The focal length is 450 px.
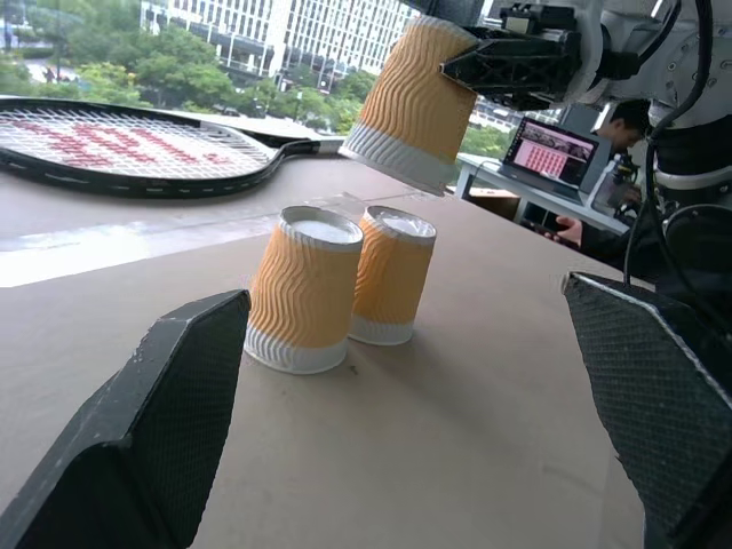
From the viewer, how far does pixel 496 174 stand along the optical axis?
60.43 inches

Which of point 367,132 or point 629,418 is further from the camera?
point 367,132

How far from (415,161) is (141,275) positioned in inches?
7.88

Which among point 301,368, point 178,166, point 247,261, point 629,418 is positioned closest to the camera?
point 629,418

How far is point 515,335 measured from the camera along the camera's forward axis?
397 mm

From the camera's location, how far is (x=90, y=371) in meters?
0.217

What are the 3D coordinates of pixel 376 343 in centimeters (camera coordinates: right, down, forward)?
(0.6, 5.0, 32.4)

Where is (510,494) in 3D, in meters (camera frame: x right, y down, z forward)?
(0.073, 0.114, 0.232)

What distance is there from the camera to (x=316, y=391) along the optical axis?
25.7cm

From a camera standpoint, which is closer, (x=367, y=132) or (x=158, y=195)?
(x=367, y=132)

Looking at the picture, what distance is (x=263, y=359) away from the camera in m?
0.268

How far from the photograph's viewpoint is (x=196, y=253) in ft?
1.176

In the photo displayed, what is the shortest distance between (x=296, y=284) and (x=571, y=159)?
1.652 metres

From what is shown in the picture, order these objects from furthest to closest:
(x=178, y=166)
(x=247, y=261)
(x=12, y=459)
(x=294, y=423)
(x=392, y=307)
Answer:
(x=178, y=166)
(x=247, y=261)
(x=392, y=307)
(x=294, y=423)
(x=12, y=459)

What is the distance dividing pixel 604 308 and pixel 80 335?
0.249 meters

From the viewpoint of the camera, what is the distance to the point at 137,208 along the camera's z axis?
15.59 inches

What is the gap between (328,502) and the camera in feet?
0.638

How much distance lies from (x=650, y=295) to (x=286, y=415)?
0.629 ft

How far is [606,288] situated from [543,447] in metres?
0.220

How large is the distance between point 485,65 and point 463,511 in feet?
0.840

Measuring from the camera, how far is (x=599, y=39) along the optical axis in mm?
289

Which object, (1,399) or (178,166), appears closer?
(1,399)

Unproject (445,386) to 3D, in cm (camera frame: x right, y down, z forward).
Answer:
(5.1, 7.5, 30.2)
